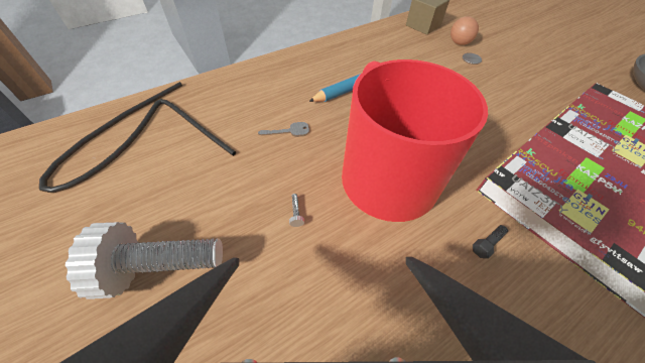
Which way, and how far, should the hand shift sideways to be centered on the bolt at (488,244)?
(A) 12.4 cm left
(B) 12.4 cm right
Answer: (B)
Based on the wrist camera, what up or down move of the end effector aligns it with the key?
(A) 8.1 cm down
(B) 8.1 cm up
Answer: (B)
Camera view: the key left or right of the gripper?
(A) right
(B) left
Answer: (B)
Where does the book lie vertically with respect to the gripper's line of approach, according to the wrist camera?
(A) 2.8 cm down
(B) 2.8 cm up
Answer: (B)
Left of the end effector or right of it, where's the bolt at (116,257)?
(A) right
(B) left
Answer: (B)
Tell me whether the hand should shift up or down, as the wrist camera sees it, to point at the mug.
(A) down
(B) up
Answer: (B)
